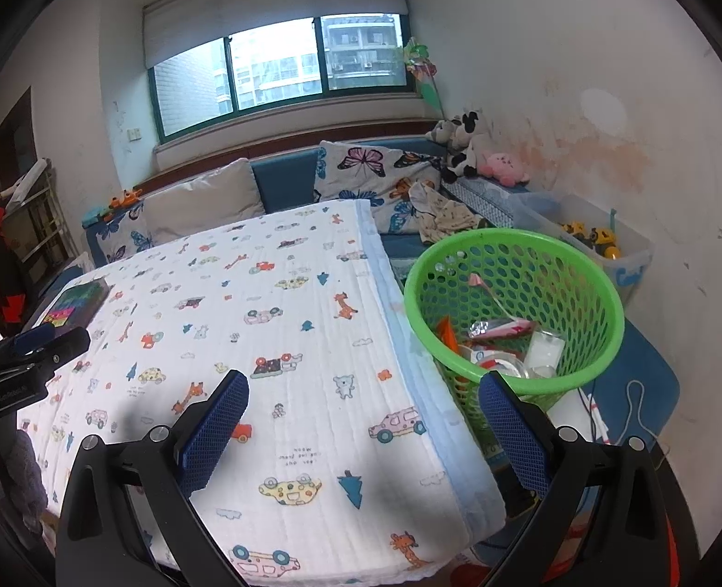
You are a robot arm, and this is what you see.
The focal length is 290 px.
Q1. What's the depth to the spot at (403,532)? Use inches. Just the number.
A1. 5.8

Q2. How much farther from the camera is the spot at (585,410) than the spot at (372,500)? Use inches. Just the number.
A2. 10.4

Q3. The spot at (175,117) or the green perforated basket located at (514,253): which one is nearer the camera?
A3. green perforated basket located at (514,253)

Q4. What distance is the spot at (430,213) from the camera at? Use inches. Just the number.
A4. 44.2

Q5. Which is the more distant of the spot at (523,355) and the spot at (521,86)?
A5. spot at (521,86)

